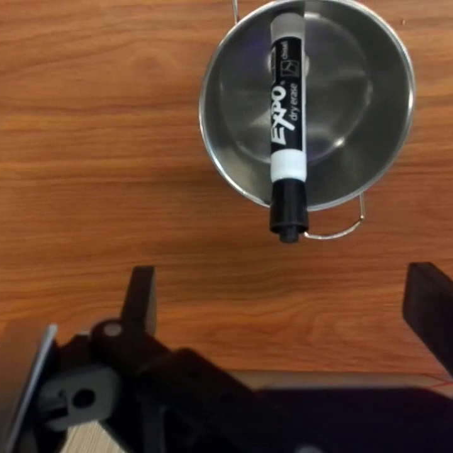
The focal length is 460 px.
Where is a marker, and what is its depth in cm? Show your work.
Position in the image: (287, 111)
Edge pixels: (270, 127), (304, 127)
Size in the image = 304 - 270 = 34 px
Actual size ≈ 1.5 cm
Distance = focal length * actual size / size in the image = 460 * 1.5 / 34 = 20.3 cm
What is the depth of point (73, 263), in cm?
33.2
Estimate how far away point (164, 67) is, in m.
0.272
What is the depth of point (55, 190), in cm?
31.1
